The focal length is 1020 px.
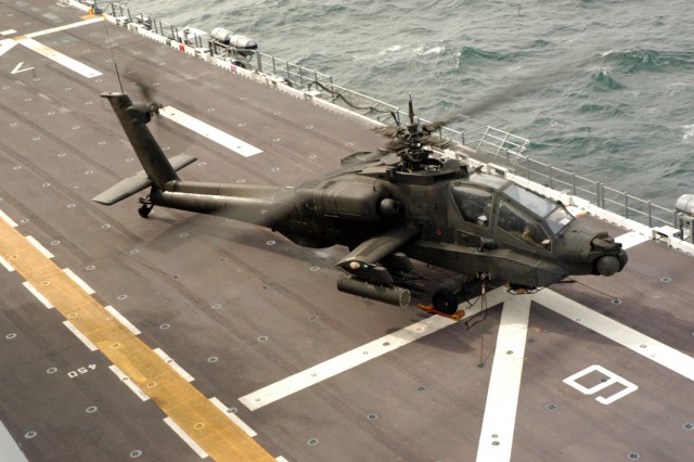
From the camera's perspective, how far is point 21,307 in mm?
32156

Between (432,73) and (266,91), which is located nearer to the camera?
(266,91)

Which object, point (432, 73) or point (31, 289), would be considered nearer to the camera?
point (31, 289)

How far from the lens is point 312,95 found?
154 ft

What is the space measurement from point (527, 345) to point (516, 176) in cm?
1107

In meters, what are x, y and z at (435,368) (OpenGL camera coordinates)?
(2.44, -3.79, -28.14)

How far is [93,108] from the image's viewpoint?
1885 inches

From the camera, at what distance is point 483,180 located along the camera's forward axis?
29750 mm

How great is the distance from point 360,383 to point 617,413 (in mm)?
6761

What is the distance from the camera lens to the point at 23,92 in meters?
50.4

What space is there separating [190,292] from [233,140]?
12.4m

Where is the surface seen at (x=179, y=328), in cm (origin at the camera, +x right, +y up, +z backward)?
(-504, -292, -3067)

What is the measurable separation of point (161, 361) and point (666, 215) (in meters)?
31.7

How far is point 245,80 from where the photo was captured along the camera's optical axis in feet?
165

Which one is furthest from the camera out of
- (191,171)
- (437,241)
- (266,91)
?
(266,91)

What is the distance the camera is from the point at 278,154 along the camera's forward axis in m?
41.8

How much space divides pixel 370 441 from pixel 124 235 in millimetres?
14895

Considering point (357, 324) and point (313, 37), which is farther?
point (313, 37)

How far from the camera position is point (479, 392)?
27.0m

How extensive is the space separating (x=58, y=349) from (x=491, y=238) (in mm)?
13056

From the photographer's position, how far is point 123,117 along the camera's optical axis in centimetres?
3544

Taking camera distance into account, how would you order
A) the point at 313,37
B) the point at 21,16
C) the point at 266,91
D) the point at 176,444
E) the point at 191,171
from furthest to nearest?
the point at 313,37 → the point at 21,16 → the point at 266,91 → the point at 191,171 → the point at 176,444

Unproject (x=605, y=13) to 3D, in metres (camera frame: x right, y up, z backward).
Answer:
(19.75, 16.60, -77.81)
